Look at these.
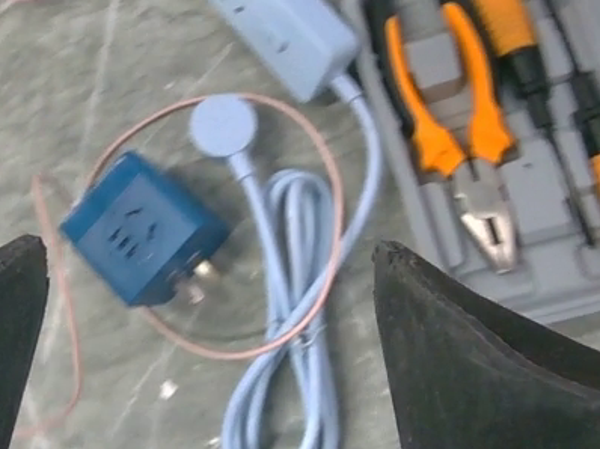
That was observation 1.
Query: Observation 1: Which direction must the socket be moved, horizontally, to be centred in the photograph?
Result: right
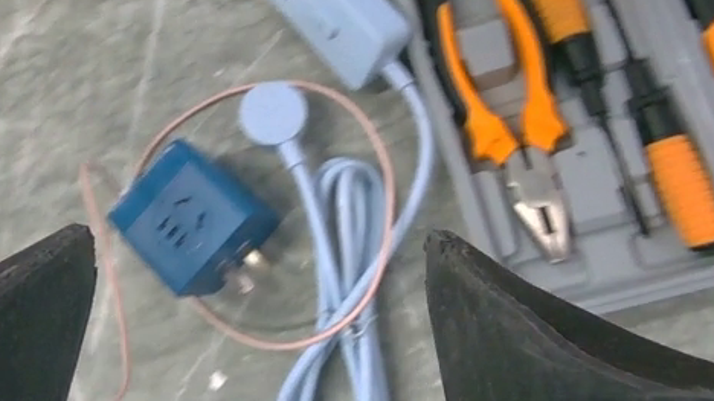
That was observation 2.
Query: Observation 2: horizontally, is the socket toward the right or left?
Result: left
